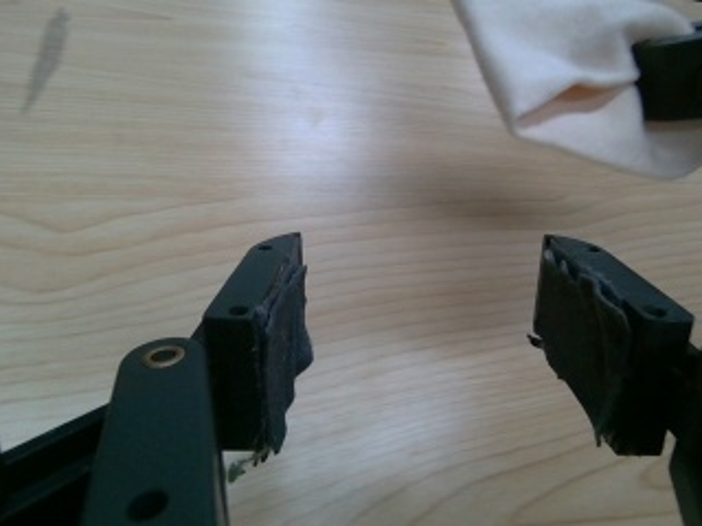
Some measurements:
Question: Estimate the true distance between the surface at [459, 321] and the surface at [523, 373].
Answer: 0.029 metres.

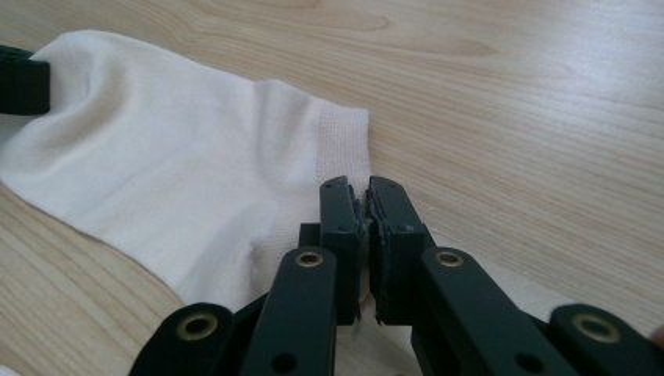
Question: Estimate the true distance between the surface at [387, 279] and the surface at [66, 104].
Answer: 0.152 metres.

